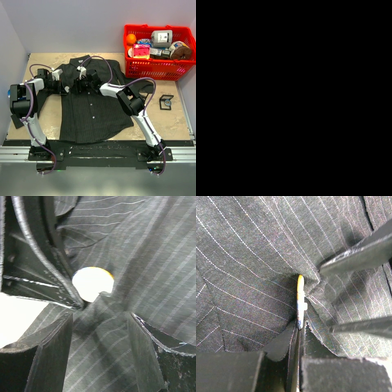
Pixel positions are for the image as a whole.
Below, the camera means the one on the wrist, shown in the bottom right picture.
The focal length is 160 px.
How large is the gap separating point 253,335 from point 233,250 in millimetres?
65

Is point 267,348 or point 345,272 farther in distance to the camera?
point 345,272

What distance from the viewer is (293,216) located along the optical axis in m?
0.13

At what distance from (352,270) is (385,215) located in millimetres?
96

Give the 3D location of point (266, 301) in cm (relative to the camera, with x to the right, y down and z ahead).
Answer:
(-2.2, 0.6, 13.0)

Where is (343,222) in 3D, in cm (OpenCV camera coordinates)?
(4.9, -7.1, 15.4)

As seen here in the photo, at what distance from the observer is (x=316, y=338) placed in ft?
0.30

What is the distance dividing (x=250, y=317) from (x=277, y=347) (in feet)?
0.16

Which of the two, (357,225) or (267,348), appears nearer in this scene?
(267,348)

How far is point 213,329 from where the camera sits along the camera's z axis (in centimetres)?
11.6

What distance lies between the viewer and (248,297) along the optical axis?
12.4cm

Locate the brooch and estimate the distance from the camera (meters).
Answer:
(300,299), 0.124 meters

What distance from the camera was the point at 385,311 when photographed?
0.22m

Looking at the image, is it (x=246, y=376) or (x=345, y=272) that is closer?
(x=246, y=376)

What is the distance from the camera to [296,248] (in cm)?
12.3

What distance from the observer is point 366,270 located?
18.2cm

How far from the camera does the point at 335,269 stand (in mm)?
146

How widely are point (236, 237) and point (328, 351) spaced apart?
85mm
